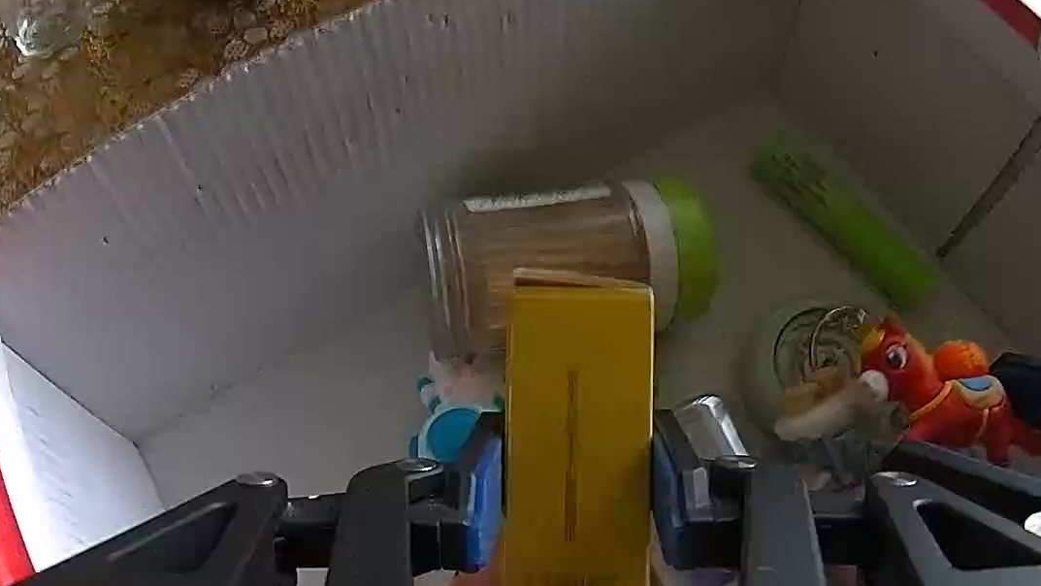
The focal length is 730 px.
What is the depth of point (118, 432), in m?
0.180
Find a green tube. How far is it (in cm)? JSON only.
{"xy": [845, 221], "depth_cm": 23.8}
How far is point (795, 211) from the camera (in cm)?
25.0
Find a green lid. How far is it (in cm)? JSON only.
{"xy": [690, 245], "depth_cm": 19.6}
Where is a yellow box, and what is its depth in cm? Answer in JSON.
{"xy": [578, 435], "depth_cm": 12.9}
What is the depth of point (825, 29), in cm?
24.0
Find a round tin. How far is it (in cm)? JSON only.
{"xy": [806, 347], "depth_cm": 21.0}
